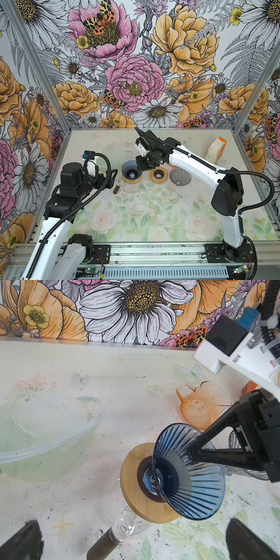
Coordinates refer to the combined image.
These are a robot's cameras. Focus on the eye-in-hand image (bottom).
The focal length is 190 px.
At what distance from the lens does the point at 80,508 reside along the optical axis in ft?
1.02

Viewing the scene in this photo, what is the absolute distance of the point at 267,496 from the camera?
1.476 feet

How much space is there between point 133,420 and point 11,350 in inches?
13.17

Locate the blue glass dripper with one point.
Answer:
(186, 477)

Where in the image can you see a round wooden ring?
[134, 491]

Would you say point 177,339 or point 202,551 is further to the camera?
point 177,339

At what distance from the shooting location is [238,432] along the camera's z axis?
0.644 ft

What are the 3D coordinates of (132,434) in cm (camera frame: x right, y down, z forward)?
(-1.9, 3.1, 42.7)

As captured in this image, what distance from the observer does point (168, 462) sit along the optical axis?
0.25 m

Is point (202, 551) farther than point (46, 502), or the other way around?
point (202, 551)

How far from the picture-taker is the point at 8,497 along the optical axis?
0.943 ft

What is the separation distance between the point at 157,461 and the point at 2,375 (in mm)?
389

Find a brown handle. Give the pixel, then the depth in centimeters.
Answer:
(100,548), 23.3 centimeters

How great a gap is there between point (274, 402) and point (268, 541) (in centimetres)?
37.3

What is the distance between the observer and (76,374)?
1.561ft

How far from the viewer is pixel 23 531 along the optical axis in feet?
0.26

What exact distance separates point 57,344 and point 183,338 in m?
0.45

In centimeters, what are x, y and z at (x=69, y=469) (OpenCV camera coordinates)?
(-12.8, 8.6, 34.1)

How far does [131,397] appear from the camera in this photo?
491 mm

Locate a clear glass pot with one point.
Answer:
(128, 525)

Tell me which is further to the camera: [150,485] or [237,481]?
[237,481]
